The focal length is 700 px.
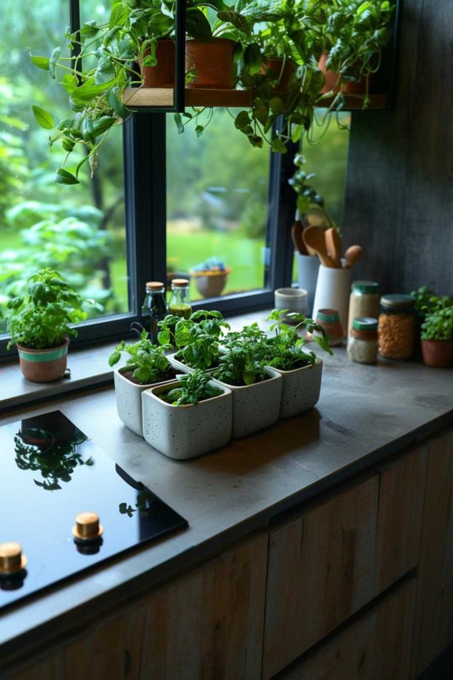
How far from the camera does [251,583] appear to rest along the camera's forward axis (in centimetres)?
128

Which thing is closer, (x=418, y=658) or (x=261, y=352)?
(x=261, y=352)

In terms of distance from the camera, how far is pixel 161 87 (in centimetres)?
144

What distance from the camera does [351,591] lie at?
4.99 ft

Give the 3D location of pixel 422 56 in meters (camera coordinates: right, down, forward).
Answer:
(0.55, -0.80, 1.97)

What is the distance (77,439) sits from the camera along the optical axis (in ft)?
4.86

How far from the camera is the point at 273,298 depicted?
92.5 inches

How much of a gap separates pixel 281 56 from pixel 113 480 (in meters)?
1.08

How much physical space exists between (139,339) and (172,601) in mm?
961

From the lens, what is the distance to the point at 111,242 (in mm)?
3025

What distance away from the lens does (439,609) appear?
1.87 meters

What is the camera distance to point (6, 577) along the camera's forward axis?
1.03 m

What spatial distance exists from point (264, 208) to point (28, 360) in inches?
40.9

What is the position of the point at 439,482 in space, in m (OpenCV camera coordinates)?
(0.52, 0.35, 1.71)

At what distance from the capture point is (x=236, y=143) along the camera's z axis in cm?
261

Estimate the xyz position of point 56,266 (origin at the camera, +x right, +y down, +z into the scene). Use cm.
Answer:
(-85, -37, 353)

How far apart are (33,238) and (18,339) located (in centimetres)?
180

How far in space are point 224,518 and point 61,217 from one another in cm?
258

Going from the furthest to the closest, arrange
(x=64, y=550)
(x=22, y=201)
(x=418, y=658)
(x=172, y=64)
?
1. (x=22, y=201)
2. (x=418, y=658)
3. (x=172, y=64)
4. (x=64, y=550)

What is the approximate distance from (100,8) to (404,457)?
1.41 m

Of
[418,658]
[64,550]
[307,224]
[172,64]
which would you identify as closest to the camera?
[64,550]

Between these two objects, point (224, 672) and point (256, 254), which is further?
point (256, 254)

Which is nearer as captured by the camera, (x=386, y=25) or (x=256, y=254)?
(x=386, y=25)
